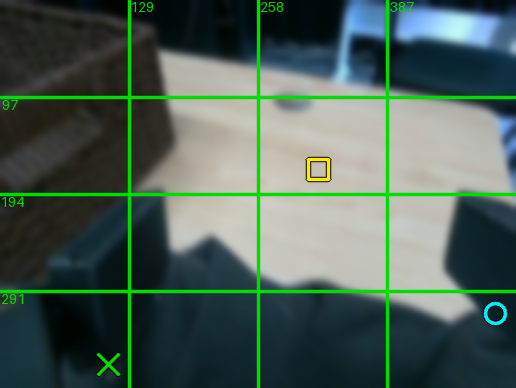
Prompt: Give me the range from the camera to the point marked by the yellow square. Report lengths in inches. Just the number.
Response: 13.8

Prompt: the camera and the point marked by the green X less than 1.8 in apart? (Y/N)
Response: N.

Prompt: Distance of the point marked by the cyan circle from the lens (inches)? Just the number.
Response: 3.0

